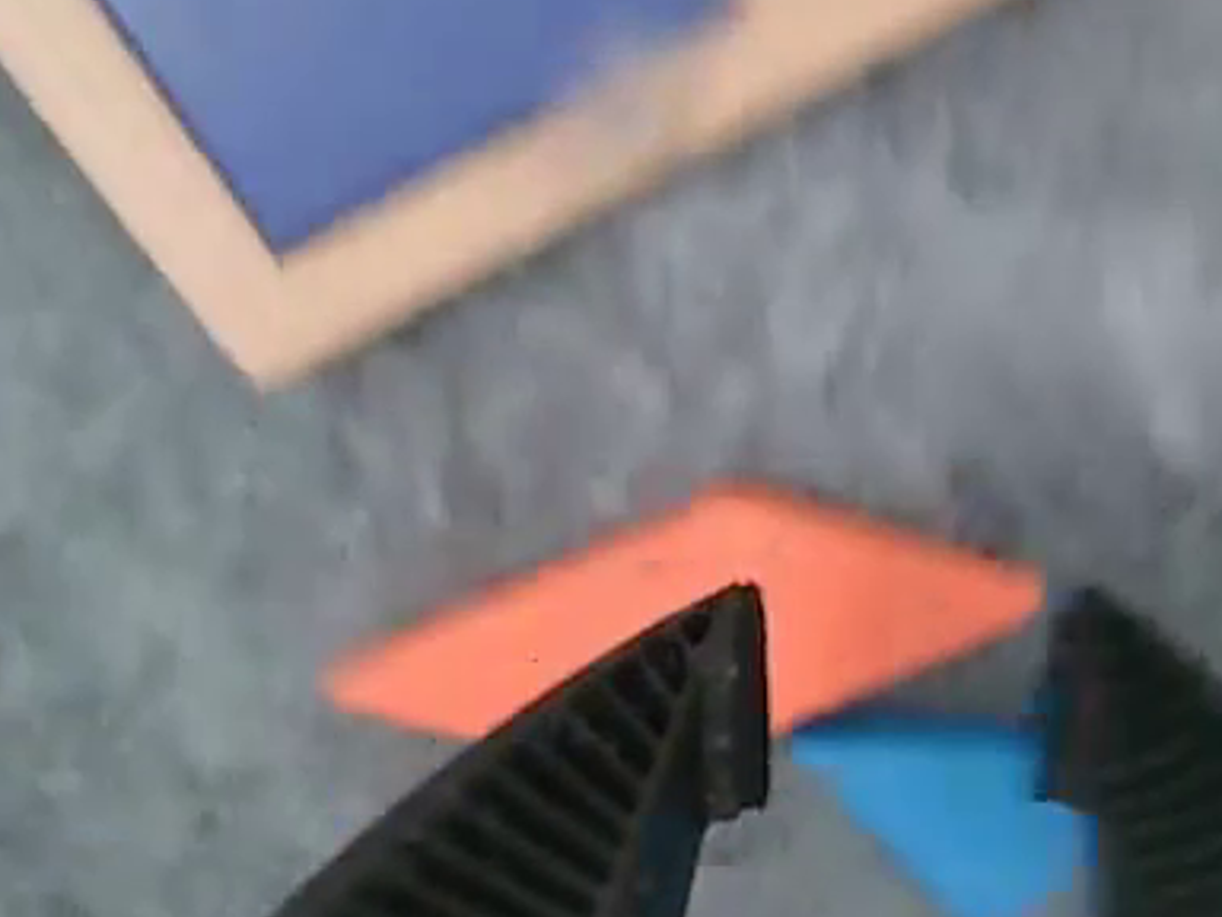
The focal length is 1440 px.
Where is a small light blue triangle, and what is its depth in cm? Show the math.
Position in the image: (956, 813)
Endpoints: (891, 852), (1024, 719)
Span in the image = sqrt((1024 - 891)^2 + (852 - 719)^2) = 188 px
Physical span: about 2.2 cm
Distance from the camera = focal length * physical span / span in the image = 1440 * 2.2 / 188 = 16.9 cm
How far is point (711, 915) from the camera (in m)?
0.177
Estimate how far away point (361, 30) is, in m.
0.134
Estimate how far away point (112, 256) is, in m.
0.144
